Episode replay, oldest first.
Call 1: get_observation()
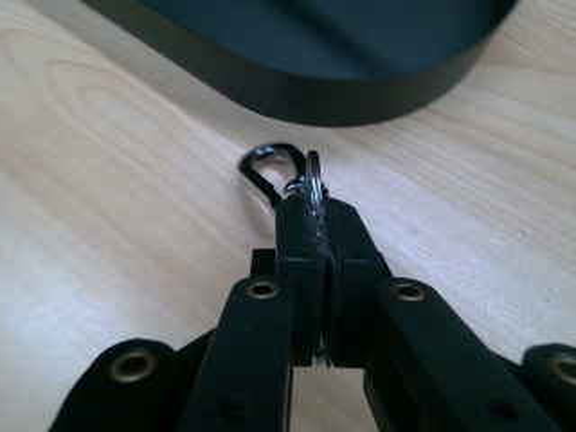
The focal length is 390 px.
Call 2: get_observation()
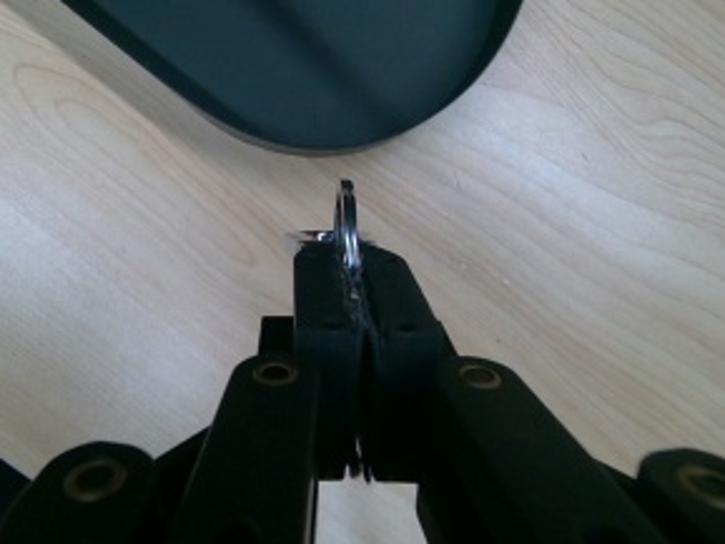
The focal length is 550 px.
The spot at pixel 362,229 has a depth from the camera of 23.3 cm.
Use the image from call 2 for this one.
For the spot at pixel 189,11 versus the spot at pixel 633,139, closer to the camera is the spot at pixel 189,11.
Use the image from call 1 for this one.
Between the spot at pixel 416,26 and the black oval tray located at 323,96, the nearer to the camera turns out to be the black oval tray located at 323,96.
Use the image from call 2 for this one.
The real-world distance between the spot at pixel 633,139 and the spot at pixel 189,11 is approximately 19.4 cm.
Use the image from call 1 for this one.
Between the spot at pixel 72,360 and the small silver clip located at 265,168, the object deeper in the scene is the small silver clip located at 265,168.
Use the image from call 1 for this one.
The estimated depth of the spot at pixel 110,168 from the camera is 14.8 cm.
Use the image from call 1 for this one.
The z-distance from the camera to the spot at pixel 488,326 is 13.3 cm.
